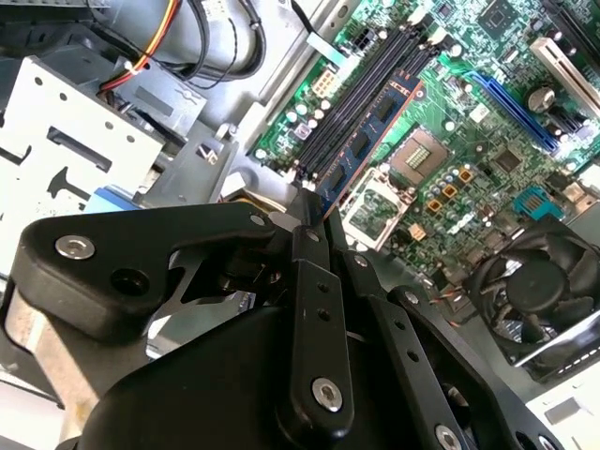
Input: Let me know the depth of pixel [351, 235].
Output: 13.2 in
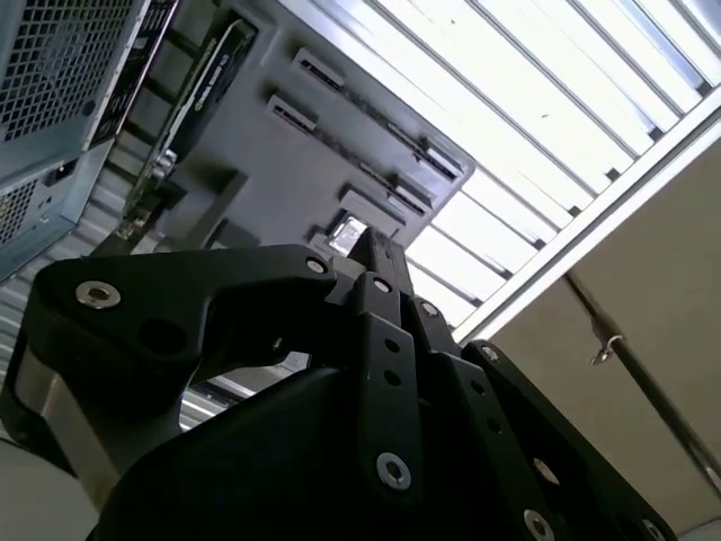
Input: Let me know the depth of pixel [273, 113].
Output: 12.2 in
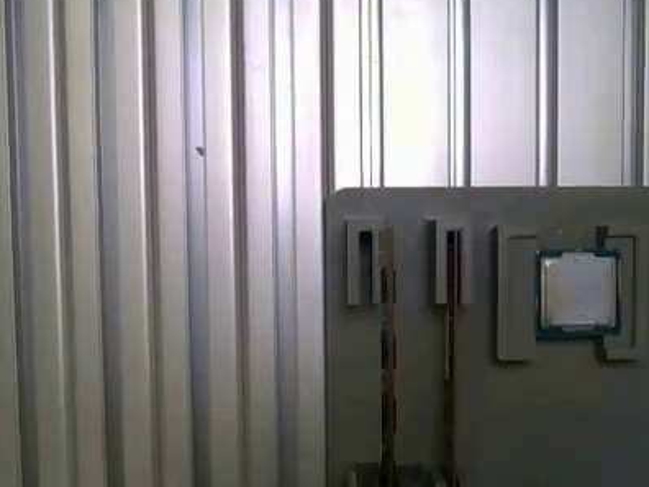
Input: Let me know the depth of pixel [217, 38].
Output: 11.6 in
